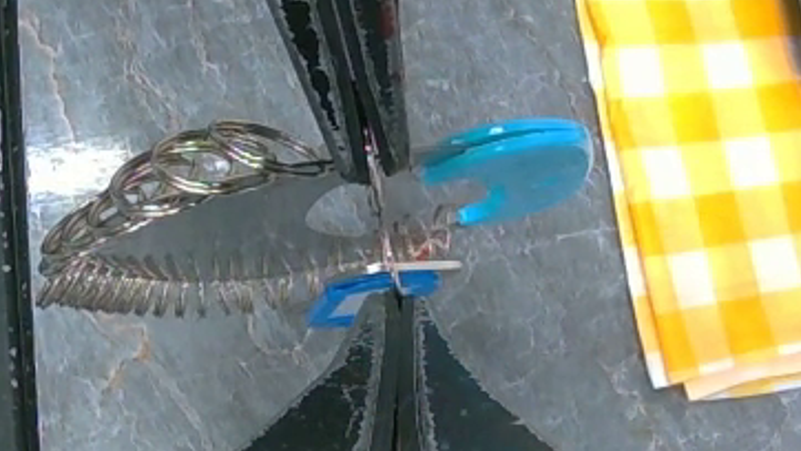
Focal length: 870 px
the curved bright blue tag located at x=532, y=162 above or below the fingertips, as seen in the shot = above
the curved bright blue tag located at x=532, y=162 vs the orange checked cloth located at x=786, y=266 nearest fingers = curved bright blue tag
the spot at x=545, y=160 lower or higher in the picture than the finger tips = higher
